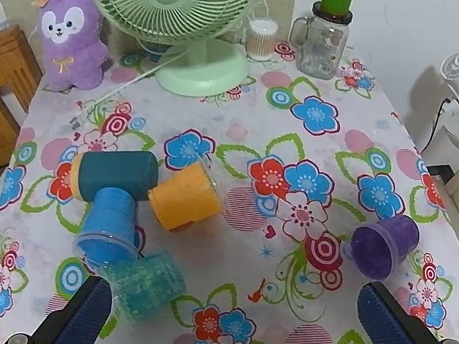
If the cups tows the purple plush rabbit behind it, which way is the pair heading in the image, right or left?
right
Quick one: tapping the purple plush rabbit to move it nearer the cups. right or left side, as seen in the image?
left
